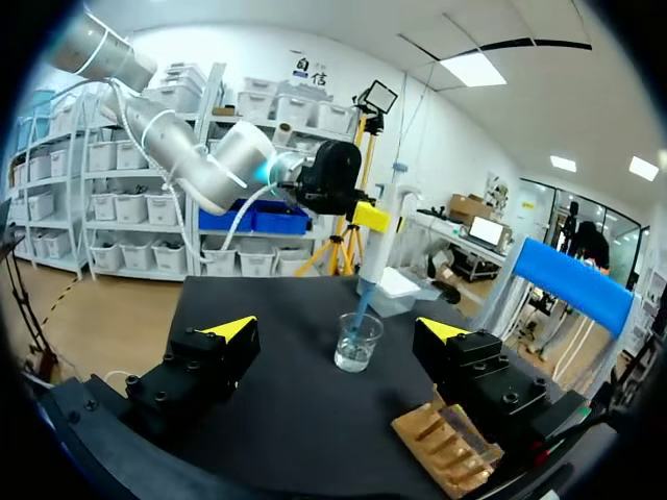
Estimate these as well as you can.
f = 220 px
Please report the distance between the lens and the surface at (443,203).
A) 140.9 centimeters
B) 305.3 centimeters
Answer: B)
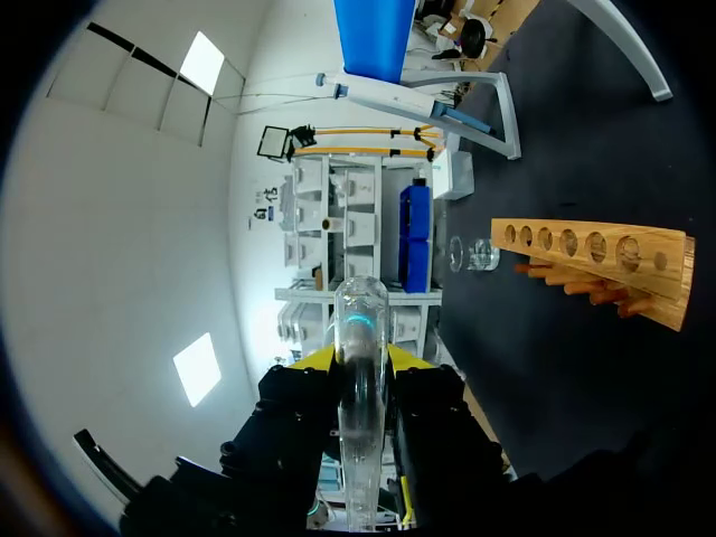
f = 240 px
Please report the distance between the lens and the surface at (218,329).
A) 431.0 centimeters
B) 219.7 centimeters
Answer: B)
